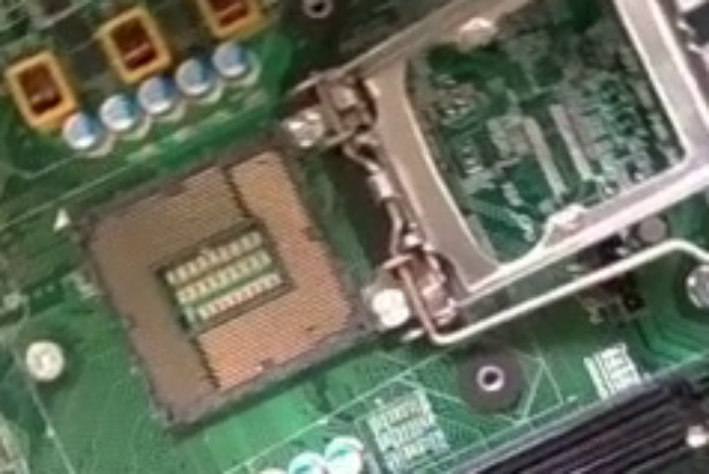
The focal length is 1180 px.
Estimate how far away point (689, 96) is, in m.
0.190
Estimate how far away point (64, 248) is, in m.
0.215
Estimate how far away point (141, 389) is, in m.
0.217
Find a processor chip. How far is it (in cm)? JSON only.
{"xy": [215, 263], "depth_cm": 21.5}
